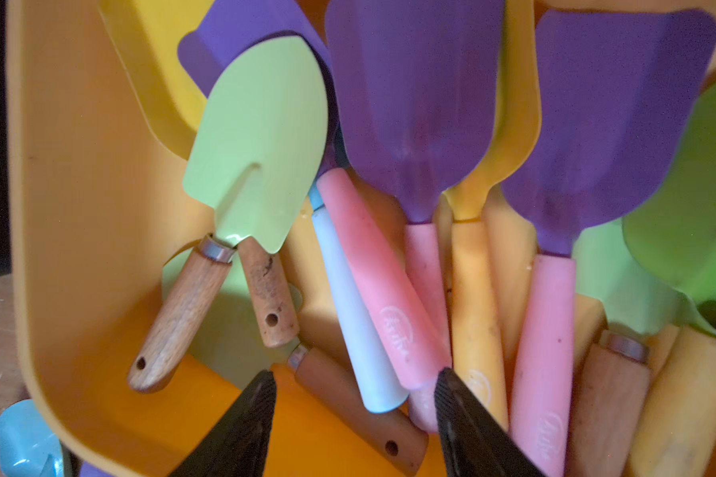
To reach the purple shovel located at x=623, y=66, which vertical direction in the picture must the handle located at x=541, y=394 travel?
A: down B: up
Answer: B
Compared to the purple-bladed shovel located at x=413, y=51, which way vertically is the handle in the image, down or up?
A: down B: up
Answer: A
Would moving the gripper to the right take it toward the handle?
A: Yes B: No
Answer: A
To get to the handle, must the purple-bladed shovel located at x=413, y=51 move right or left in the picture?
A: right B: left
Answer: A
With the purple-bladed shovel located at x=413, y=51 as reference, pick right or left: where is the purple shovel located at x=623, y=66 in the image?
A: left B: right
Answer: B
